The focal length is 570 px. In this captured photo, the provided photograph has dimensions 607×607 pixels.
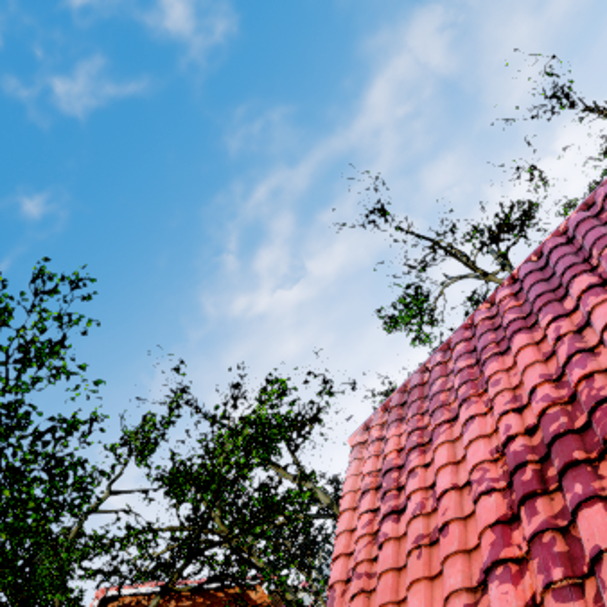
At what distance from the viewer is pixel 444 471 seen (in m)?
7.59

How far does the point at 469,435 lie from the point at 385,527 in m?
1.67

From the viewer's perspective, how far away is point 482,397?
825cm

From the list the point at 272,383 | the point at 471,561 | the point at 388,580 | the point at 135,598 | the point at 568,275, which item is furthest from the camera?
the point at 135,598

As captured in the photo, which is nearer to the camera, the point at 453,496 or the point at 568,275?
the point at 453,496

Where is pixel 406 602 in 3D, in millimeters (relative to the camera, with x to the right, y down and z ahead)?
(1069, 3325, 6614)

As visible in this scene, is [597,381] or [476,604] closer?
[476,604]

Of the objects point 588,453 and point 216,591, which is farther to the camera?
point 216,591

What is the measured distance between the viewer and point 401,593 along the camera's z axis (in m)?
6.76

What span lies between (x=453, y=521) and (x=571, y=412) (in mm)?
1719

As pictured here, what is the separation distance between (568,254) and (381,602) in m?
5.34

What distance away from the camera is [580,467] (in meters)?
5.65

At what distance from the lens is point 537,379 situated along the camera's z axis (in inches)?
281

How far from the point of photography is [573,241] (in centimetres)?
916

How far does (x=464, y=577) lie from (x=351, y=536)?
3097 millimetres

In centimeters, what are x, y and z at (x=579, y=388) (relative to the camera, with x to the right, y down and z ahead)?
(272, 89, 646)

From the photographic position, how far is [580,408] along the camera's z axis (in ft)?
20.8

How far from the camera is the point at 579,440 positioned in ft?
19.7

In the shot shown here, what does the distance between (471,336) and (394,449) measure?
2.27 meters

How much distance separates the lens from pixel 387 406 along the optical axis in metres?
11.3

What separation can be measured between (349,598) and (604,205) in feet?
21.1

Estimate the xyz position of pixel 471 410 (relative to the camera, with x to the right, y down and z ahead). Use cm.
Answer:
(210, 142, 804)

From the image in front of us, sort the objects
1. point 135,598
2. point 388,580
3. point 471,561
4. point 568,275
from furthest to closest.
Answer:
1. point 135,598
2. point 568,275
3. point 388,580
4. point 471,561
